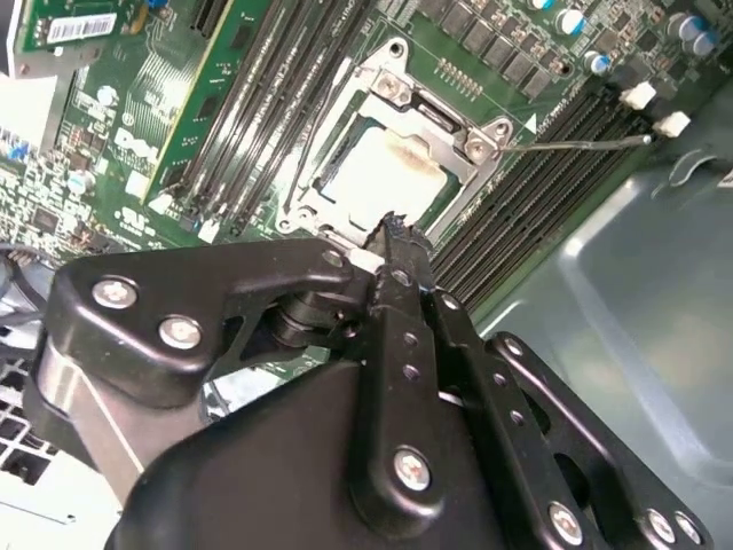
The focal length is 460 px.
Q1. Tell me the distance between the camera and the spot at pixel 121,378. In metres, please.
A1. 0.066 m.

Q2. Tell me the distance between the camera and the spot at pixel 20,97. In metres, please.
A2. 0.186 m.

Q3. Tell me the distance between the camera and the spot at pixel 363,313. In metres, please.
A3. 0.111 m.

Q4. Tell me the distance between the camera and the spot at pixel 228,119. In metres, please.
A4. 0.193 m.

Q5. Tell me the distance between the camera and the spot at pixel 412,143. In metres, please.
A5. 0.194 m.

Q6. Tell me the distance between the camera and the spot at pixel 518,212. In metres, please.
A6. 0.212 m.

